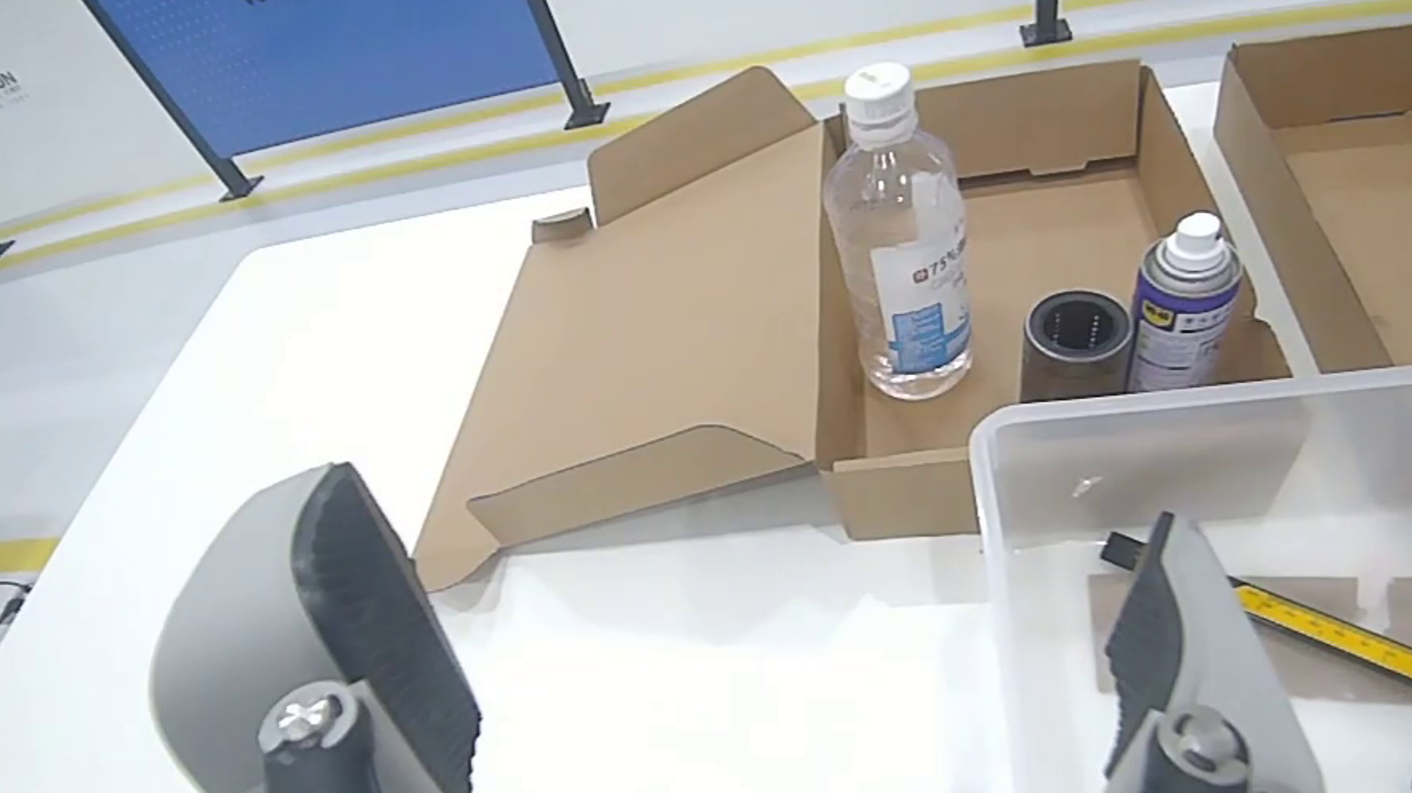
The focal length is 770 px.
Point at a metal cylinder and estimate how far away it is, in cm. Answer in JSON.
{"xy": [1074, 338], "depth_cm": 40.0}
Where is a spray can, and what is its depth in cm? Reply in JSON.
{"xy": [1188, 281], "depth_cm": 34.2}
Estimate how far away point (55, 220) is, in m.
3.28
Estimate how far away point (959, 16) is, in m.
2.29
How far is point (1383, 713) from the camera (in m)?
0.31
